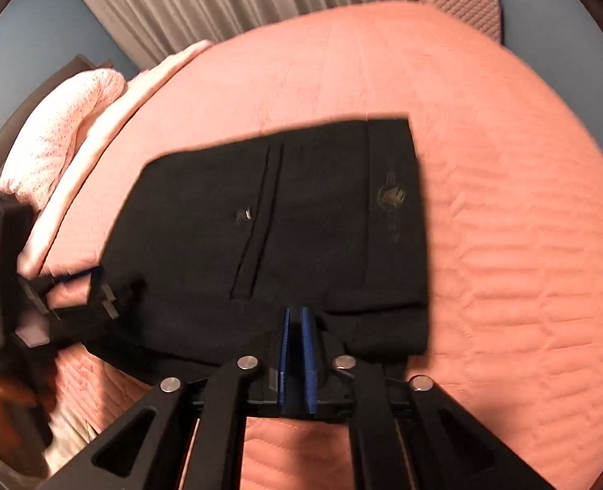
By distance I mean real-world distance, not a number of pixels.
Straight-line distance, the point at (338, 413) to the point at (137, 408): 62 mm.
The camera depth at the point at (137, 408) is 51 mm.
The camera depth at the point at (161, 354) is 155 mm.
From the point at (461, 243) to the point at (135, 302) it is 271 mm.
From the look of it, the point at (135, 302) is 182 mm from the camera.
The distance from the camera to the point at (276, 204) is 189 mm.
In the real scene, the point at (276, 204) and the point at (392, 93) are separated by 234 mm, point to point.
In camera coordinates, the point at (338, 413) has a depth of 63 mm.
